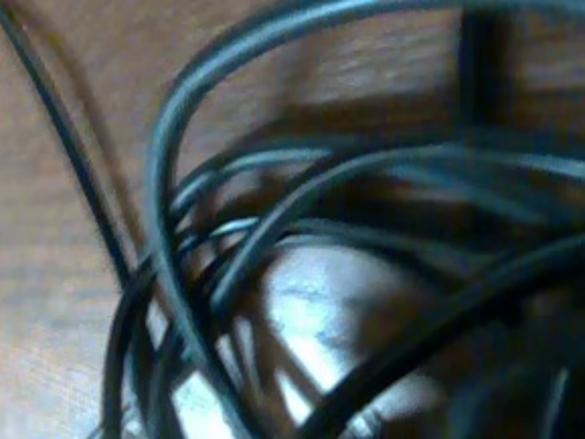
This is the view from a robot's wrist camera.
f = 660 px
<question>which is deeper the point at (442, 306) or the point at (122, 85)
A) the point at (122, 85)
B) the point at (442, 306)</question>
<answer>A)</answer>
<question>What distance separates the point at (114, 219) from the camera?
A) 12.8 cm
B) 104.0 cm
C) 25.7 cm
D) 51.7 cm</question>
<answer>A)</answer>
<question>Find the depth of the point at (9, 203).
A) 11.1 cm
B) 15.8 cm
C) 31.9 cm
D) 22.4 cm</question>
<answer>B)</answer>
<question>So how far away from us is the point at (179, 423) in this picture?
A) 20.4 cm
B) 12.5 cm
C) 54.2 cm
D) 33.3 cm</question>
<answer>B)</answer>
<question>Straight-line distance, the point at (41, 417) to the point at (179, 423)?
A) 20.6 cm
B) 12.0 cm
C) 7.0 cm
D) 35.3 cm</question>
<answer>C)</answer>
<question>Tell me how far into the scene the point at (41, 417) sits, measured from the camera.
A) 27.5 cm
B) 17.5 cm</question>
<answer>B)</answer>
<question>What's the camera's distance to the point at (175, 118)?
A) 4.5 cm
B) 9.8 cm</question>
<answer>B)</answer>
